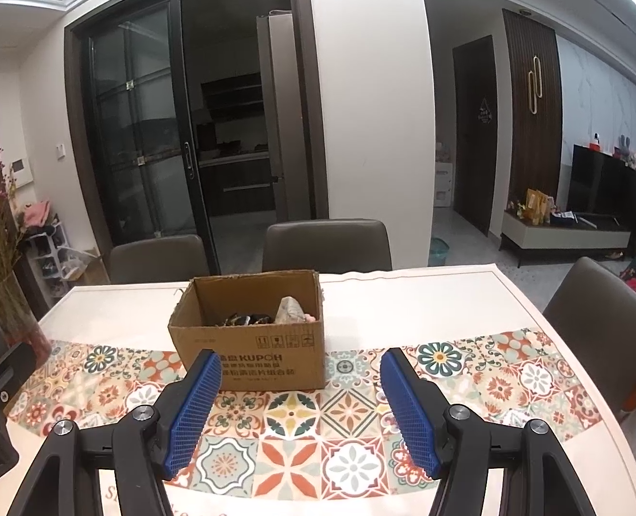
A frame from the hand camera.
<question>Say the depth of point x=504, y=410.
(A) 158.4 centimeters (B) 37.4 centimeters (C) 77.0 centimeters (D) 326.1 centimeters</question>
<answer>(B)</answer>
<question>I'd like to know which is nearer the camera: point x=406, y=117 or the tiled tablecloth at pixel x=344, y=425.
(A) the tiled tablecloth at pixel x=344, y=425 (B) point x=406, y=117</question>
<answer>(A)</answer>
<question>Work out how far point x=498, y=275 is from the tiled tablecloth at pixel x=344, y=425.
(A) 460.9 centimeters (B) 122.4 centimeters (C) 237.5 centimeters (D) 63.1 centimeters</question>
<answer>(D)</answer>
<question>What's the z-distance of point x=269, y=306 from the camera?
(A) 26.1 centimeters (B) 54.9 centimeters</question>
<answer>(B)</answer>
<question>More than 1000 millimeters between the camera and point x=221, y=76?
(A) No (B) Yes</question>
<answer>(B)</answer>
